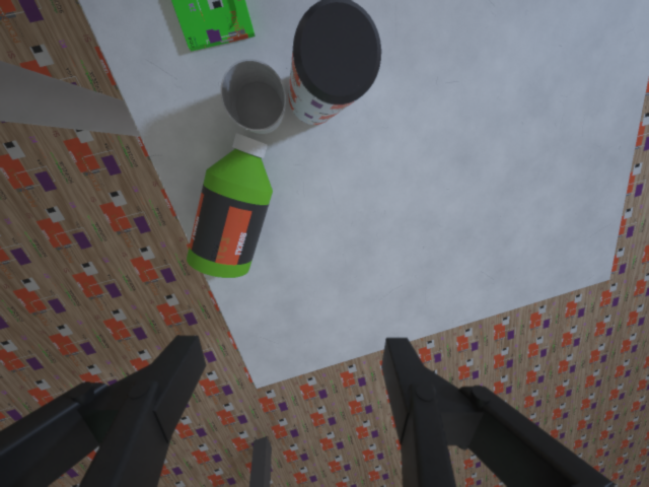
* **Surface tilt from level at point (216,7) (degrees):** 0
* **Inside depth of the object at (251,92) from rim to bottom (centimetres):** 5.7
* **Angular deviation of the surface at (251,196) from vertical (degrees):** 60
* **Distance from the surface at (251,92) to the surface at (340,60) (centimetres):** 14.4
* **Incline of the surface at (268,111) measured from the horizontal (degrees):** 0
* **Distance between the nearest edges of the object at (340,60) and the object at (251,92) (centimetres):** 0.5
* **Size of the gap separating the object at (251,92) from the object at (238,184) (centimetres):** 0.6
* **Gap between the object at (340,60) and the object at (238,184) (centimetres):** 4.2
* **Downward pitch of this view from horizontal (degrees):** 69
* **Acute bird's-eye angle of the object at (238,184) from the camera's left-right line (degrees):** 70
